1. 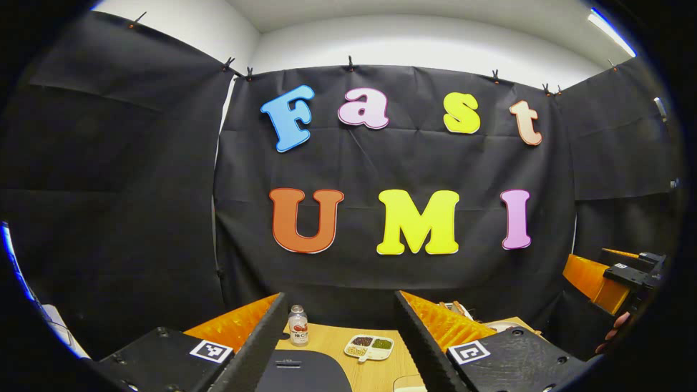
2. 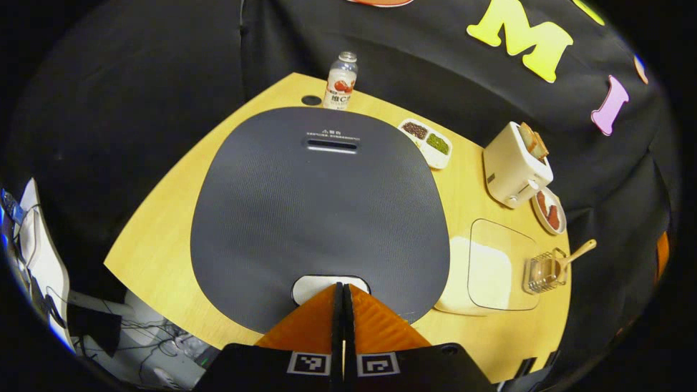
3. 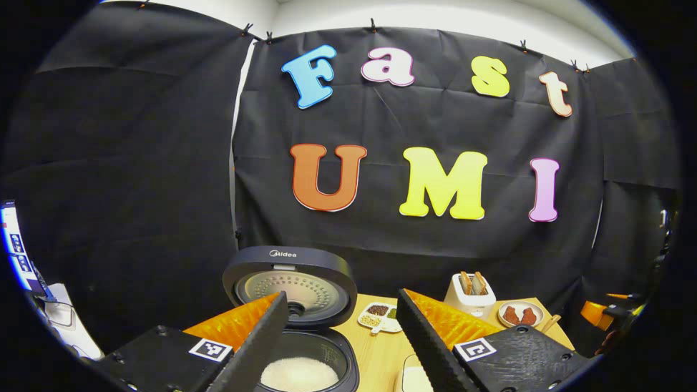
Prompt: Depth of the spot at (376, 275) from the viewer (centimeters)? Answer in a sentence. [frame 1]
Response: The camera is 84 centimeters from the spot at (376, 275).

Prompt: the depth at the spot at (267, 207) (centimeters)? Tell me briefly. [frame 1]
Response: Close to 91 centimeters.

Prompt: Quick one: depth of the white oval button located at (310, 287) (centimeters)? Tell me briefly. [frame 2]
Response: 13 centimeters or so.

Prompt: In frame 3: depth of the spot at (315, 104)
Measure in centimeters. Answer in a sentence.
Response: Its depth is about 87 centimeters.

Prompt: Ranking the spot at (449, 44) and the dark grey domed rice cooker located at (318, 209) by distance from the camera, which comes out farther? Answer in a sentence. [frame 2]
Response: The more distant is the spot at (449, 44).

